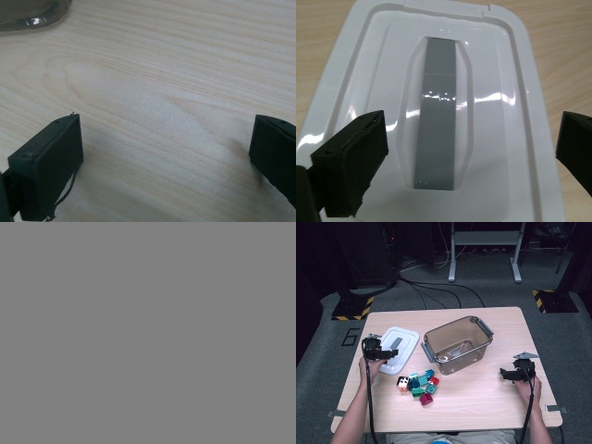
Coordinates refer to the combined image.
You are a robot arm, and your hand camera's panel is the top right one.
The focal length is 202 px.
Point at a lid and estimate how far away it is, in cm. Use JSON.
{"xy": [397, 56], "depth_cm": 16.6}
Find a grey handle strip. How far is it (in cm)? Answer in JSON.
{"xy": [439, 111], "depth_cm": 13.8}
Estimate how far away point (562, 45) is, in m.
0.21
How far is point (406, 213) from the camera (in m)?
0.11
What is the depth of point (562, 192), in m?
0.14
